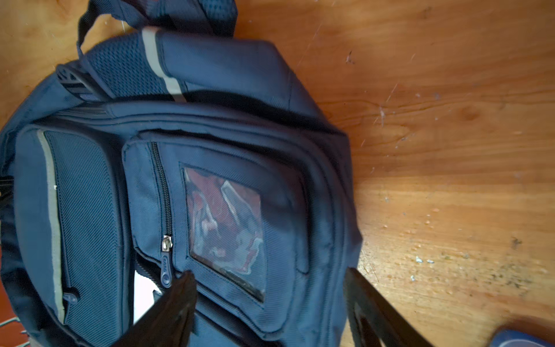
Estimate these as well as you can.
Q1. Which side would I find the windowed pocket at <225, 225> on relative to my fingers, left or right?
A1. Left.

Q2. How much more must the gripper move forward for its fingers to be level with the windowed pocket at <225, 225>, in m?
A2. About 0.051 metres.

